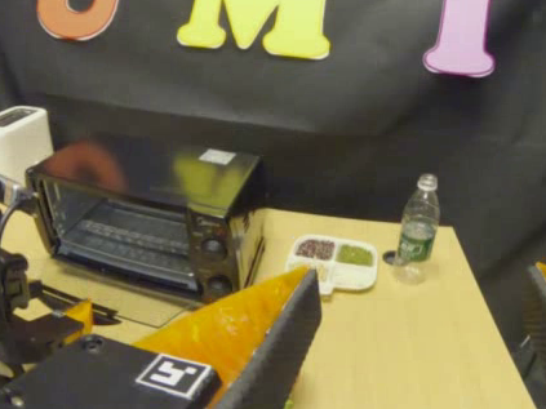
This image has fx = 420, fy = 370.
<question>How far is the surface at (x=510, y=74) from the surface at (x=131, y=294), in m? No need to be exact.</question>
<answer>0.85</answer>
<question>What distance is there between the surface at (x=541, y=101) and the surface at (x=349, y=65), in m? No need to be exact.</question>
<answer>0.42</answer>
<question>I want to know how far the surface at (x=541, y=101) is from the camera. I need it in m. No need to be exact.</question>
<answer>0.70</answer>
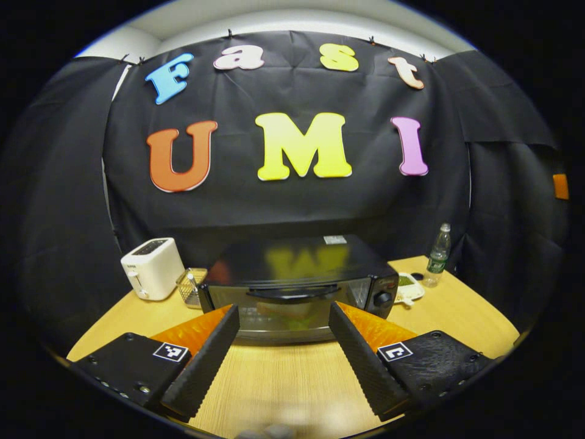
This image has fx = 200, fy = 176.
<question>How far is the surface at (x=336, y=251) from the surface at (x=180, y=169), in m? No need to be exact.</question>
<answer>0.58</answer>
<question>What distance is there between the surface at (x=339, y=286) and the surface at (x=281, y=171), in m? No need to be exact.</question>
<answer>0.46</answer>
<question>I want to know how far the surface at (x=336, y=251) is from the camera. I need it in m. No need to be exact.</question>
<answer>0.36</answer>
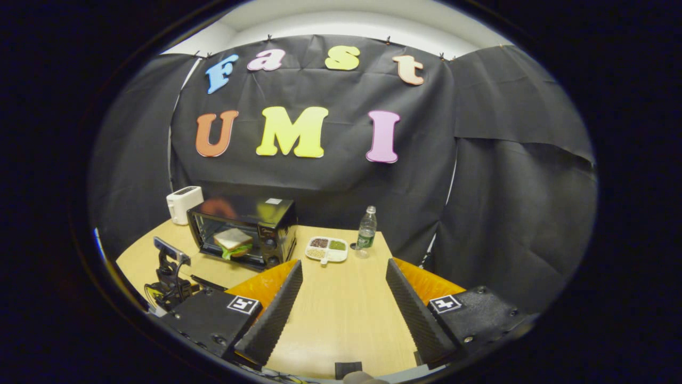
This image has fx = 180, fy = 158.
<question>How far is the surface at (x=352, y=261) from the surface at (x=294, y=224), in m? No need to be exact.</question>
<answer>0.26</answer>
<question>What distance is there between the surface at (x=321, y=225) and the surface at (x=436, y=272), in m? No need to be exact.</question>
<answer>0.71</answer>
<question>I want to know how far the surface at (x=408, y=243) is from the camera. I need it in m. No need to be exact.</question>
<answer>0.87</answer>
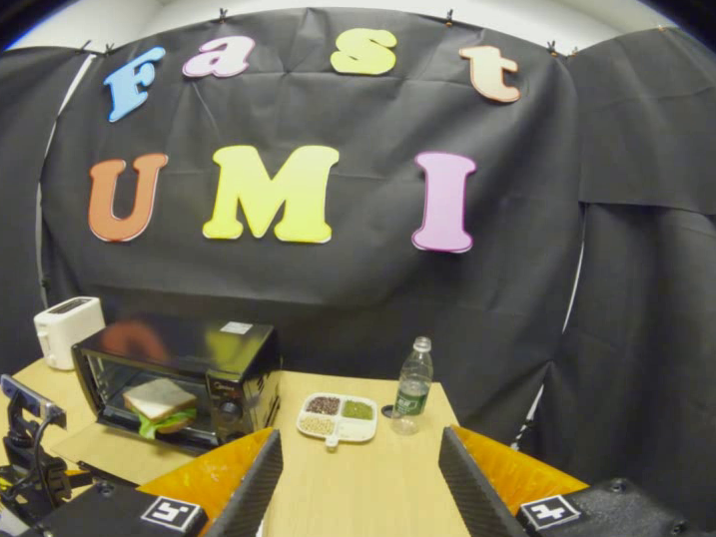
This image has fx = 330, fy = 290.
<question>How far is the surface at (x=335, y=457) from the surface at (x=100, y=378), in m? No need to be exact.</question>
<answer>0.47</answer>
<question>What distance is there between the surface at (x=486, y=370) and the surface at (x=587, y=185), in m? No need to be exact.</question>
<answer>0.64</answer>
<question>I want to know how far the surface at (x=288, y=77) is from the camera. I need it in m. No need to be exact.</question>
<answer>0.71</answer>
